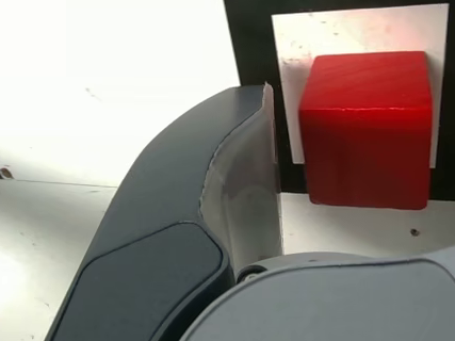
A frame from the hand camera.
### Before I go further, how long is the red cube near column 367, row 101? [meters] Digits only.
0.055

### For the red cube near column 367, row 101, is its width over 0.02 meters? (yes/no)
Yes.

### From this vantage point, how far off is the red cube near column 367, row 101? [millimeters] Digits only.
125

